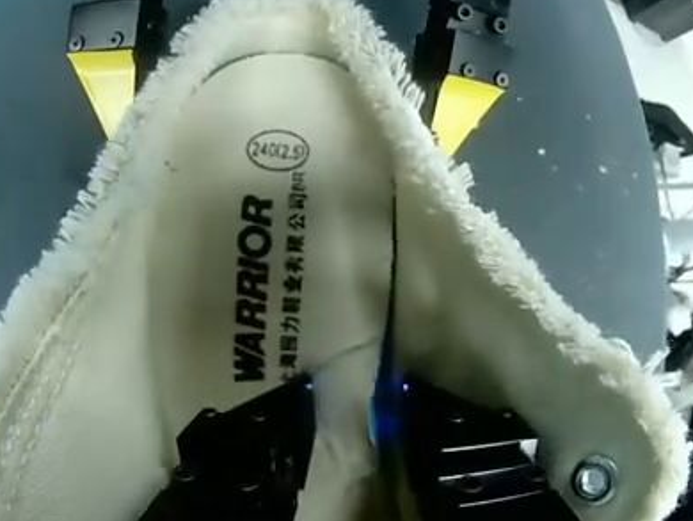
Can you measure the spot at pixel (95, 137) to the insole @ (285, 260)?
Estimated: 3.3 inches.

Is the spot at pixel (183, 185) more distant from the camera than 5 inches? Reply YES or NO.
NO

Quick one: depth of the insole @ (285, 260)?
4.0 inches.

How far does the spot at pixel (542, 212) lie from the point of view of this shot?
About 5.9 inches from the camera.

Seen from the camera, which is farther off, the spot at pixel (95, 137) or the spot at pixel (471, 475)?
The spot at pixel (95, 137).

